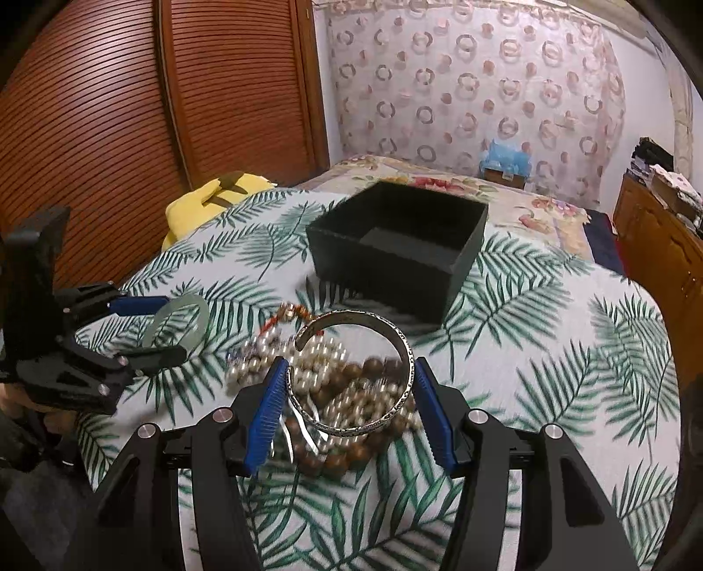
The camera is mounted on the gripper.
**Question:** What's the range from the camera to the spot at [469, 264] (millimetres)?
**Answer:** 227

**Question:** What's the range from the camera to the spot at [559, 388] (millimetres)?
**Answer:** 144

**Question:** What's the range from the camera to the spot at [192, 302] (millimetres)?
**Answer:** 205

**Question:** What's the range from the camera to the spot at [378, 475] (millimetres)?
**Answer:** 128

